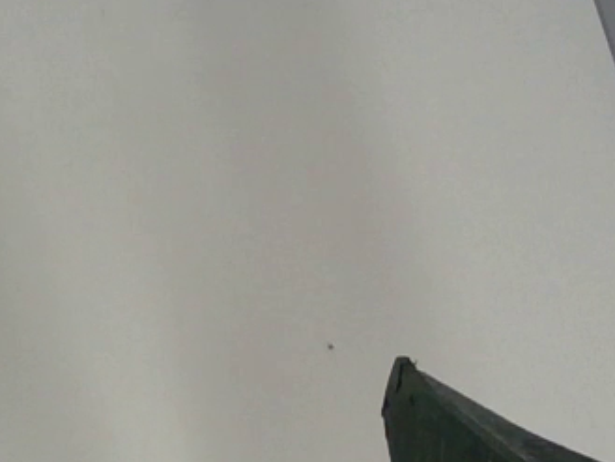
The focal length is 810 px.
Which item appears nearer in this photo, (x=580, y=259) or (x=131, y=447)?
(x=131, y=447)

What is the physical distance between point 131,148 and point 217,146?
0.041 metres

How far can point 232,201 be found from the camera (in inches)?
15.03

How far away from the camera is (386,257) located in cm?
38.4

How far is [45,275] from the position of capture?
36.7 cm

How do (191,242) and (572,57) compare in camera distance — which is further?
(572,57)

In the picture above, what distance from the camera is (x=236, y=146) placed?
0.386 metres

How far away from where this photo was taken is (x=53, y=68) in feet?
1.261

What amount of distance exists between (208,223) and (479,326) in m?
0.132

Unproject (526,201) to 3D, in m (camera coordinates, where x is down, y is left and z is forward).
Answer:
(-0.013, -0.097, 0.395)

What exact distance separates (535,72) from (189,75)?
16.1 cm

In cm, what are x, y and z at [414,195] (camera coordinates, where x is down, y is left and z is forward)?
(-1.6, -4.7, 39.0)

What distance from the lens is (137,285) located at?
0.371 metres

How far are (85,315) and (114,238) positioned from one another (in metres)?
0.039

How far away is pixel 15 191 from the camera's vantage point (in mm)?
373

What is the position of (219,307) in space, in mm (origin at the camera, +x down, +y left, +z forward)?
(36, 42, 373)

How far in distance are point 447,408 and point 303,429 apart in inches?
9.96

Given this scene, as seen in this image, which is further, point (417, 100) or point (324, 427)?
point (417, 100)

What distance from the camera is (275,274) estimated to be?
1.240ft

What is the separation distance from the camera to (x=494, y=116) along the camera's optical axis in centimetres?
40.0
